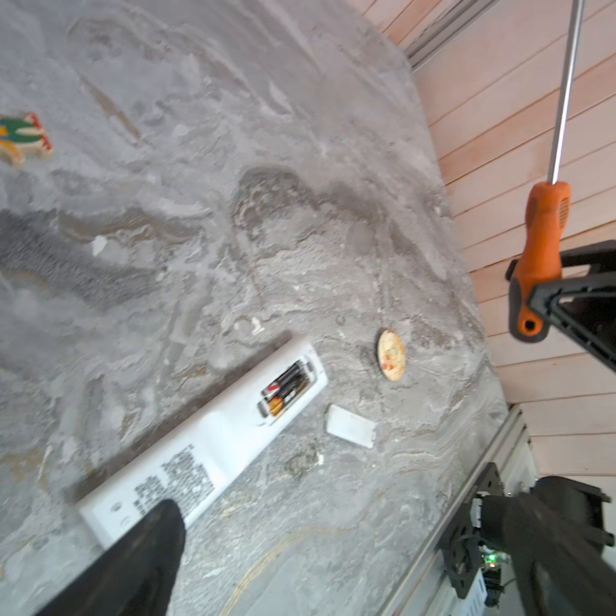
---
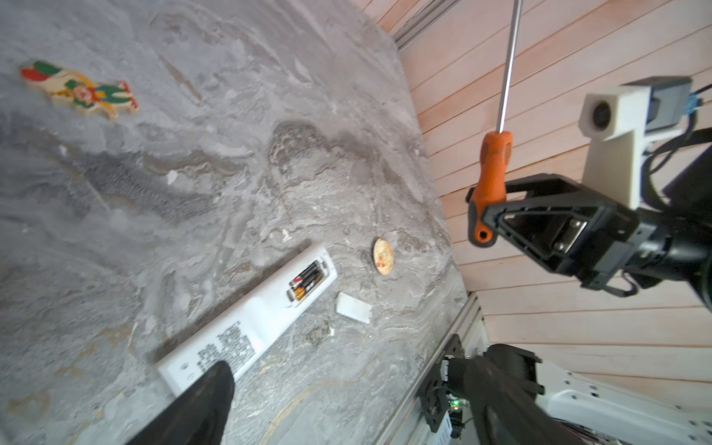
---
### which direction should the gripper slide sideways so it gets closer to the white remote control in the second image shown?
left

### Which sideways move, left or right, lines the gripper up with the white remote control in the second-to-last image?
left

